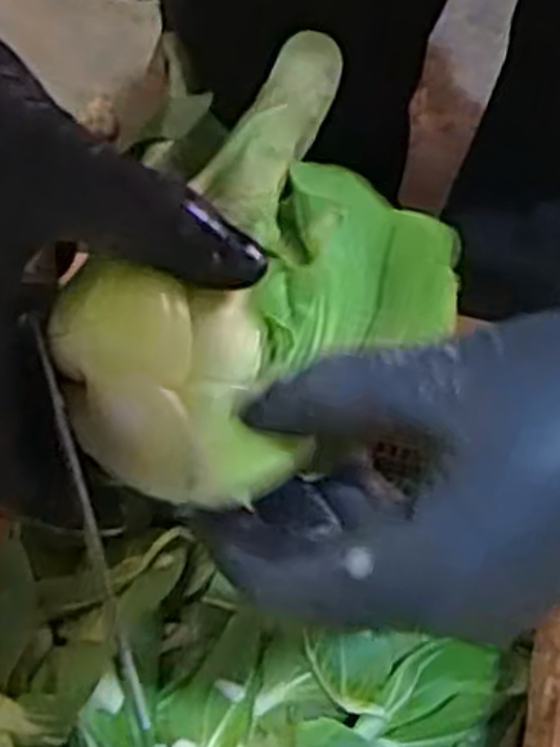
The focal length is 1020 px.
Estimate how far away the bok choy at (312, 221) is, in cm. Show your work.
Endpoints: (85, 454), (448, 228)
True size ≈ 11.2 cm
Size in pixels = √((448 - 85)² + (454 - 228)²) = 428 px
Depth = focal length · true size / size in pixels = 1020 · 11.2 / 428 = 26.7 cm
